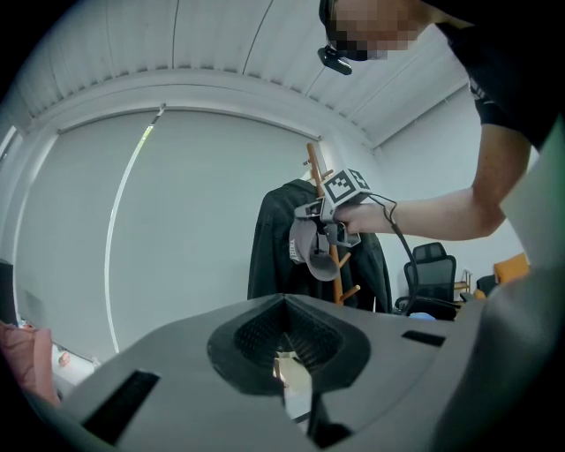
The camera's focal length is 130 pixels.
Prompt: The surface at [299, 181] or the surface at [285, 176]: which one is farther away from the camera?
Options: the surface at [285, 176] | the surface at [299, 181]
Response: the surface at [285, 176]

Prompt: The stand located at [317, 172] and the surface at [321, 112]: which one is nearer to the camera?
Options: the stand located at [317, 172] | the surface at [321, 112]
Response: the stand located at [317, 172]

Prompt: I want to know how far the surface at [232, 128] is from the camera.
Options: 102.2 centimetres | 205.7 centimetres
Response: 102.2 centimetres

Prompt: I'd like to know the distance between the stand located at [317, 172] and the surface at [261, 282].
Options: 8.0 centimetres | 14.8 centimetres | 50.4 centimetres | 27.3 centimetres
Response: 50.4 centimetres

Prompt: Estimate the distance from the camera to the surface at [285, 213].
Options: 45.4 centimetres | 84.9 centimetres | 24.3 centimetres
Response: 45.4 centimetres

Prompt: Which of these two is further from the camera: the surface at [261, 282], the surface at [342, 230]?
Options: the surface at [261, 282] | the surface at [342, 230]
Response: the surface at [261, 282]

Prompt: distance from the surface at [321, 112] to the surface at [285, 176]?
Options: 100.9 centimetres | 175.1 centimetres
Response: 100.9 centimetres

